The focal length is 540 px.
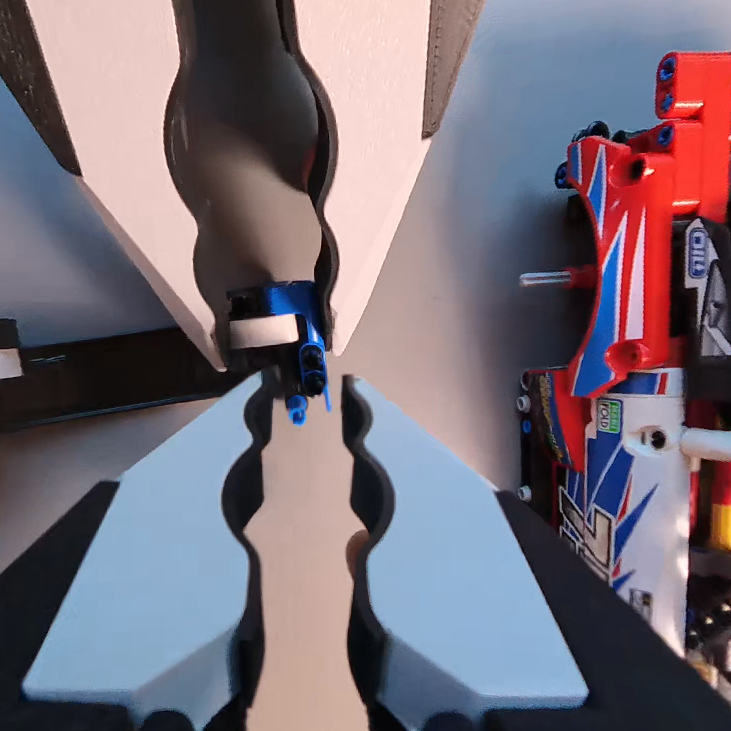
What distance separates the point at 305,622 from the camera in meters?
0.181

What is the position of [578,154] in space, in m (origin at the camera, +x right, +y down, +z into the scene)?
(0.057, -0.056, 0.166)

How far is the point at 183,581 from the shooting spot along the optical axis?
0.071 meters

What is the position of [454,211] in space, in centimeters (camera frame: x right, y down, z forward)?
(2.7, -4.9, 19.1)

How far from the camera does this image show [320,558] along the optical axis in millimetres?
182

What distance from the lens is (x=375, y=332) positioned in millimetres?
186

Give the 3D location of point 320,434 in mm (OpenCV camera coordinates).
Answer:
(-17, 25, 181)

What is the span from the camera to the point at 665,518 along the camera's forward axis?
0.159m

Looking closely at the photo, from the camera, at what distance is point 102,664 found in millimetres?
59

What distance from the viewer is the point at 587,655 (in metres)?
0.066

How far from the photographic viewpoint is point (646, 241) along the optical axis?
6.09 inches

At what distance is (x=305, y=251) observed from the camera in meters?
0.179
